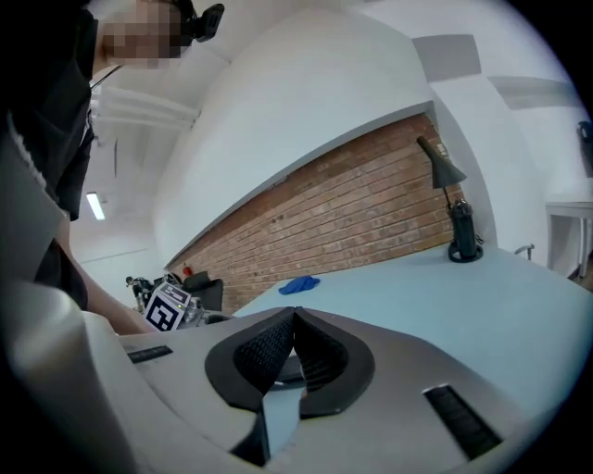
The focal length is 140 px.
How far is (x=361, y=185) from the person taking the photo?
0.684 meters

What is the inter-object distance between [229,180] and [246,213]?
0.302 m

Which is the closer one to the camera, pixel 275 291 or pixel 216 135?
pixel 275 291

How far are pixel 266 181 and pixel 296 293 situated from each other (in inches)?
26.94

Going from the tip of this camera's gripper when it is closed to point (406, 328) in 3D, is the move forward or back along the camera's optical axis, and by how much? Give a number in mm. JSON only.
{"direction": "forward", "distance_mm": 127}

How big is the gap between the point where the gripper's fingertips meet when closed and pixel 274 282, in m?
1.059

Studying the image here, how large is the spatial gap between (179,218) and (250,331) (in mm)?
2319

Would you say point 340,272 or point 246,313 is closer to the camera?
point 246,313

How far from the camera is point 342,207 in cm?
75.4

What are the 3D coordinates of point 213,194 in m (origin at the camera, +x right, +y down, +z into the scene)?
(-0.745, -0.369, 1.124)

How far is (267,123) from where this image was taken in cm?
75.1

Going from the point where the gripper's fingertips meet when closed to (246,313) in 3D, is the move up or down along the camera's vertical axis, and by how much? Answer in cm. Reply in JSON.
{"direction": "down", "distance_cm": 34.2}

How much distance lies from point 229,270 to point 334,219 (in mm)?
1228

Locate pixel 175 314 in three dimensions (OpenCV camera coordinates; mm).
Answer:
(-203, 132, 173)

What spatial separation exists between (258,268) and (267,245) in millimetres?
239

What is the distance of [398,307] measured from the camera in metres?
0.310

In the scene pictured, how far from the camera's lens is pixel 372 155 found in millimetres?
630

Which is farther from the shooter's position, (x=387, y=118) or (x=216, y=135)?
(x=216, y=135)

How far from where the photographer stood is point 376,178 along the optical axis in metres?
0.640

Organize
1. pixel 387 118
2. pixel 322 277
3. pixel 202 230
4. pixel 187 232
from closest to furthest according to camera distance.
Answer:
1. pixel 387 118
2. pixel 322 277
3. pixel 202 230
4. pixel 187 232

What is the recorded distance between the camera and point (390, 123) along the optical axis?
0.541 m

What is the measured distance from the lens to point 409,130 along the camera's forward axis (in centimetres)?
50.4

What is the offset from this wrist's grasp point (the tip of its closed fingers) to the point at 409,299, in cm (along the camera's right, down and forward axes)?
(33.1, 13.0, 21.3)

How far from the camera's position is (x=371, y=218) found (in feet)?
2.253

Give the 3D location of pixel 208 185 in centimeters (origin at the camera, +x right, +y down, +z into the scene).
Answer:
(-83.8, -47.7, 115.6)

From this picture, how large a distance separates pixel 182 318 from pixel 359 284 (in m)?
0.592

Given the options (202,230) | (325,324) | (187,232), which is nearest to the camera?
(325,324)
